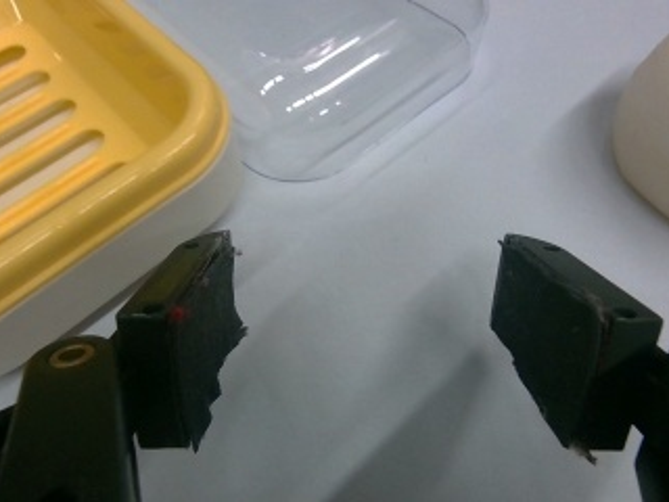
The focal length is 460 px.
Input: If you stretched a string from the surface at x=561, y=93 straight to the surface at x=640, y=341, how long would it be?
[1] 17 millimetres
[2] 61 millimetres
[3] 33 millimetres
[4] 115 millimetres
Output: [4]
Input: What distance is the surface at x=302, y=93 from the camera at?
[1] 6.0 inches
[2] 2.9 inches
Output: [1]
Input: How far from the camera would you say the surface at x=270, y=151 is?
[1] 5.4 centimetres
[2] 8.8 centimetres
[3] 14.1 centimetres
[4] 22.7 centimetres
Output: [3]
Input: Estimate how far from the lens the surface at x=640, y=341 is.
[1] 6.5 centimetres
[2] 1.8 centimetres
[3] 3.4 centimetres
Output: [1]
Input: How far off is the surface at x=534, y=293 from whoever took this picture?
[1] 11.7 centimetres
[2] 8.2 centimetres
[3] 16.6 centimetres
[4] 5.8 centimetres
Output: [2]
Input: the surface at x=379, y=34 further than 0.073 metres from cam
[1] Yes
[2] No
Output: [1]
